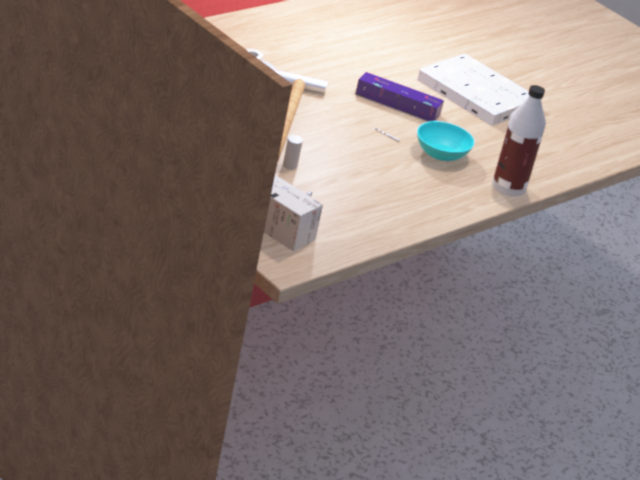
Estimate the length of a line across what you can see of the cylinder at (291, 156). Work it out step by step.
True size ≈ 6.6 cm
Opposite edges: (289, 169), (296, 136)
Size in the image = √((296 − 289)² + (169 − 136)²) = 34 px
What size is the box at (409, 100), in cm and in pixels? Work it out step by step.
True size ≈ 18.1 cm
Opposite edges: (358, 82), (440, 112)
Size in the image = √((440 − 358)² + (112 − 82)²) = 87 px
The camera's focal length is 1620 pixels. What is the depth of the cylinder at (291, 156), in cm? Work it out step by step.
Distance = focal length × true size / size in the image = 1620 × 6.6 / 34 = 314.5 cm
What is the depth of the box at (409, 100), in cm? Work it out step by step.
Distance = focal length × true size / size in the image = 1620 × 18.1 / 87 = 337.0 cm
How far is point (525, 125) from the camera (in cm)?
304.5
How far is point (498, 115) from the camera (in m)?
3.34
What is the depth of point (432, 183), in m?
3.12
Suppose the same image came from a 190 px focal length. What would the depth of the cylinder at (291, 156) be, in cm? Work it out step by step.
Distance = focal length × true size / size in the image = 190 × 6.6 / 34 = 36.9 cm
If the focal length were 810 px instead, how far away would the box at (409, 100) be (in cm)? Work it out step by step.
Distance = focal length × true size / size in the image = 810 × 18.1 / 87 = 168.5 cm
